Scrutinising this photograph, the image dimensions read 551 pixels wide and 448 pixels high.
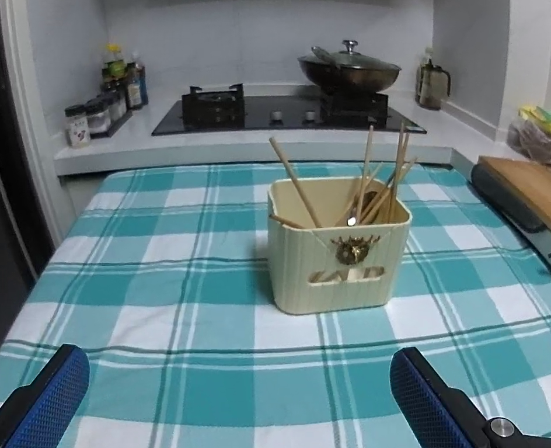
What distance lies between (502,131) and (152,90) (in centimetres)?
124.8

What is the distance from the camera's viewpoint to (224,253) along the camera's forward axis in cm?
54.7

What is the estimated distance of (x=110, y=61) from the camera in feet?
3.66

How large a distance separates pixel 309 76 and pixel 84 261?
2.740 feet

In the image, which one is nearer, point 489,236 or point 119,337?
point 119,337

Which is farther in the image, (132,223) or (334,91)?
(334,91)

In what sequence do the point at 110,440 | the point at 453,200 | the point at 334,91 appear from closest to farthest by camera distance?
1. the point at 110,440
2. the point at 453,200
3. the point at 334,91

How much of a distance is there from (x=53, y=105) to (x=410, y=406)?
0.98 m

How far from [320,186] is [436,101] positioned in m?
1.02

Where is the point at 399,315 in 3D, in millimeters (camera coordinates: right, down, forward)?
(164, 116, 441)

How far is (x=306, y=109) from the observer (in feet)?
3.59

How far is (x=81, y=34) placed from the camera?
0.90 meters

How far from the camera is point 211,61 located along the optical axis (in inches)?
49.10

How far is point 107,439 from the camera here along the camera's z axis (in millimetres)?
276

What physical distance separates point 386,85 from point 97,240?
2.939 feet

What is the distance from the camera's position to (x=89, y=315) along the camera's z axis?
421 mm

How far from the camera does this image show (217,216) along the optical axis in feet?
2.11

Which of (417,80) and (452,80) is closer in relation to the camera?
(452,80)

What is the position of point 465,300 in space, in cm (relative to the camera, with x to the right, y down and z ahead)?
(27.6, 10.4, 45.9)

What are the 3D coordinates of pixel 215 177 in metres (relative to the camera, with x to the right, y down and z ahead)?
(-0.131, -0.102, 0.781)

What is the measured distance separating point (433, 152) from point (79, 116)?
91.7 centimetres

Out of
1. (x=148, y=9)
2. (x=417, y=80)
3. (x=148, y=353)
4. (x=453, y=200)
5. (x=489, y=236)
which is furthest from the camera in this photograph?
(x=417, y=80)

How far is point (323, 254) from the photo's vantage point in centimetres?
39.4
